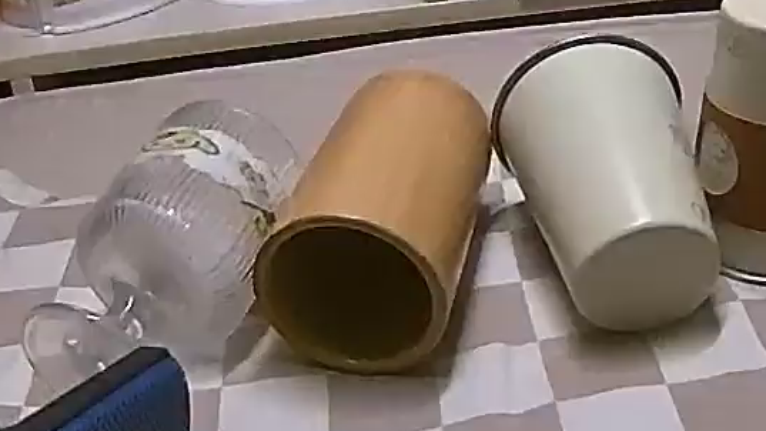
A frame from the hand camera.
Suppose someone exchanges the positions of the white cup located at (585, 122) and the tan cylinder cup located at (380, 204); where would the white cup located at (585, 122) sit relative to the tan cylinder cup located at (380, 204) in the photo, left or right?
Left.
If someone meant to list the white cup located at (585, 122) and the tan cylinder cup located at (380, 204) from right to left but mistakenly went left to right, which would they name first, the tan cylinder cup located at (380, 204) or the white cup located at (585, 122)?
The tan cylinder cup.
